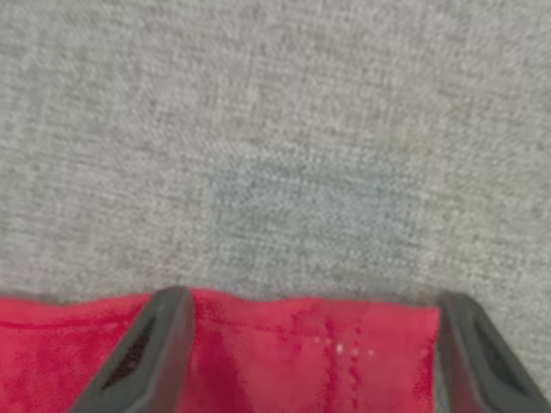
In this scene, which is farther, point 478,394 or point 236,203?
point 236,203

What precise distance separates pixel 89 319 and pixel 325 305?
39 mm

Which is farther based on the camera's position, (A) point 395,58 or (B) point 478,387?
(A) point 395,58

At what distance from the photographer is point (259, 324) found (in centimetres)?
9.9

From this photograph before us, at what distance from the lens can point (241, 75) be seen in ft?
0.338

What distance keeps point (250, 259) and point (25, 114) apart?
0.045m

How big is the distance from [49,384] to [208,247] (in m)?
0.034

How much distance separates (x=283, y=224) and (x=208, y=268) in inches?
0.56

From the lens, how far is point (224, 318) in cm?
9.9

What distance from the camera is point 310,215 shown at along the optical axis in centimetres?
10.1

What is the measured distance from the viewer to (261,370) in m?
0.098

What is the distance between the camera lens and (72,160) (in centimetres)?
10.4

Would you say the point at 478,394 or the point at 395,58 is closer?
the point at 478,394

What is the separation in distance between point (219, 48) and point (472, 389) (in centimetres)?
6.6

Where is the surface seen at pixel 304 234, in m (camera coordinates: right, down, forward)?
(0.005, 0.005, 0.101)

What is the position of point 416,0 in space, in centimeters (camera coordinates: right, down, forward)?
(2.3, -3.3, 10.2)

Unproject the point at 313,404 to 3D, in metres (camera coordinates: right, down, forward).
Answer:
(0.006, 0.032, 0.097)

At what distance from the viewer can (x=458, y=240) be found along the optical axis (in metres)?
0.099

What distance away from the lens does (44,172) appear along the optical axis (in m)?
0.105

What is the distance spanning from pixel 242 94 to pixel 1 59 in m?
0.042

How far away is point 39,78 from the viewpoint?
0.346ft
